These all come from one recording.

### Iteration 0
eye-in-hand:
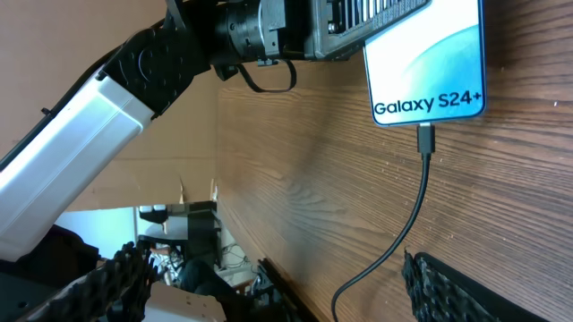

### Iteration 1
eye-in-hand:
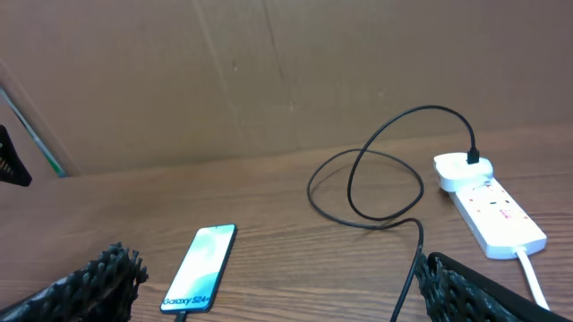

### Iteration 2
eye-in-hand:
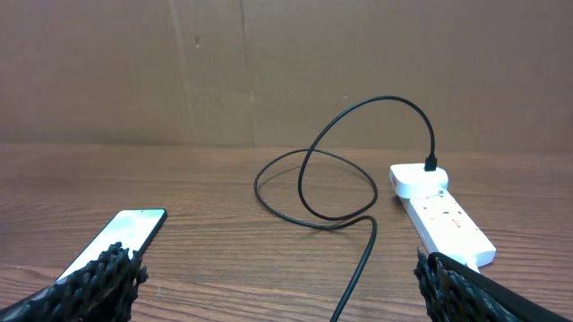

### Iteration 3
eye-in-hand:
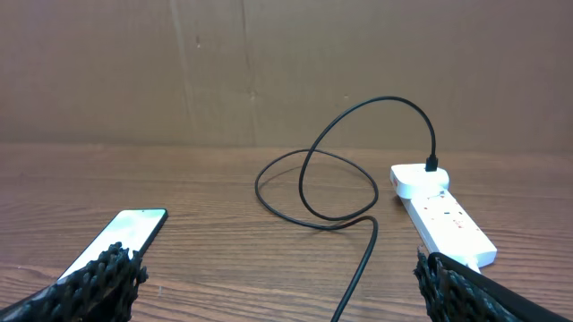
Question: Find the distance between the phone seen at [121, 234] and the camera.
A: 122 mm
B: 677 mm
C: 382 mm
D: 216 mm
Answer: C: 382 mm

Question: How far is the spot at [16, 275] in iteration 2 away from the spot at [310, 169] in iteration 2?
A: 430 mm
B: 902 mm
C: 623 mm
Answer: A: 430 mm

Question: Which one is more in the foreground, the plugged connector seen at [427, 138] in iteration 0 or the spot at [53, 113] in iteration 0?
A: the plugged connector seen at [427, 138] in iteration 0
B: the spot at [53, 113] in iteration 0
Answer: A: the plugged connector seen at [427, 138] in iteration 0

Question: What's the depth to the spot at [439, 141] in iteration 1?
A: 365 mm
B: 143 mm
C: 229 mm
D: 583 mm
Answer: D: 583 mm

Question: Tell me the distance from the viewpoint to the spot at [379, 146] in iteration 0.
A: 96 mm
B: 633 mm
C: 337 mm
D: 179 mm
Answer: C: 337 mm

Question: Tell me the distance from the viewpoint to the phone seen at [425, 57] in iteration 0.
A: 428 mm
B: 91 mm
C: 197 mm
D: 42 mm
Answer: C: 197 mm

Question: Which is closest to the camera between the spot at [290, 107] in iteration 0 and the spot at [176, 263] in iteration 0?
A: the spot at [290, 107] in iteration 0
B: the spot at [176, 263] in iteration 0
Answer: A: the spot at [290, 107] in iteration 0

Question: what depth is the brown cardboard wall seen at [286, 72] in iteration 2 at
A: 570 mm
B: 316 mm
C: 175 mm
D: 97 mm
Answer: A: 570 mm

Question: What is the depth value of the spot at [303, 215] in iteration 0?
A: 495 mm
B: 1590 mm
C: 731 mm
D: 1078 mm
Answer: A: 495 mm

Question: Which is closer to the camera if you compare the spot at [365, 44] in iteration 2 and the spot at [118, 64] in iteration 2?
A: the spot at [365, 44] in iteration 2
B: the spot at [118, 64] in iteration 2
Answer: A: the spot at [365, 44] in iteration 2

